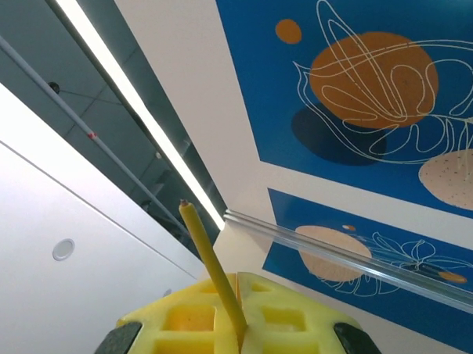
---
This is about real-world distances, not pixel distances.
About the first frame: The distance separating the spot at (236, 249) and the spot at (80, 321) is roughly 1.58 m.
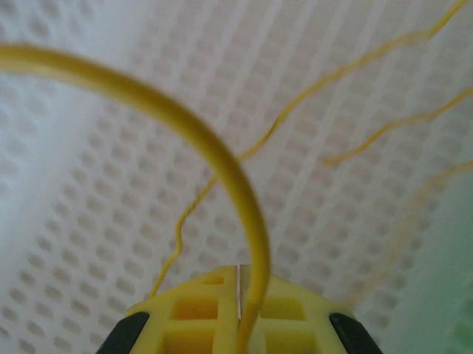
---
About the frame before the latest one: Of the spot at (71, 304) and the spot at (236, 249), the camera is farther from the spot at (71, 304).
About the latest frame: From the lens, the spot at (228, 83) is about 0.14 m away.
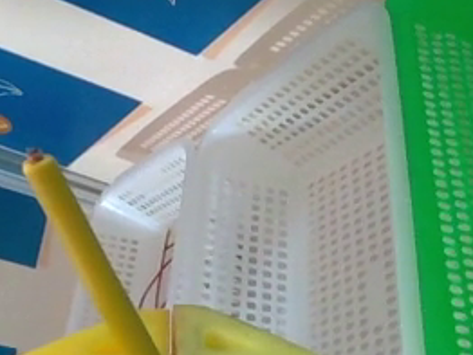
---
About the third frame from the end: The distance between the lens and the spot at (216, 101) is 0.58 m.
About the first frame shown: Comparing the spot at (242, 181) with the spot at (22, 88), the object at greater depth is the spot at (22, 88).
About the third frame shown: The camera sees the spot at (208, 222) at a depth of 0.66 m.
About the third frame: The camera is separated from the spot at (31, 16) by 0.67 m.
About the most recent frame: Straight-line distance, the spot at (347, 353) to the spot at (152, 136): 0.40 m.
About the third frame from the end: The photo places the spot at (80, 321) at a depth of 2.00 m.
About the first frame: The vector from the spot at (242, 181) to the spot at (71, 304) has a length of 1.70 m.
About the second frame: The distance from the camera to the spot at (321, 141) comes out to 0.14 m.
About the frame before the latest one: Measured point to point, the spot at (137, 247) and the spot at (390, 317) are 0.12 m apart.
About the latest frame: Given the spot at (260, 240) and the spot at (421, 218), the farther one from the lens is the spot at (260, 240).
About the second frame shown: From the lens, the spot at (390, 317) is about 0.13 m away.
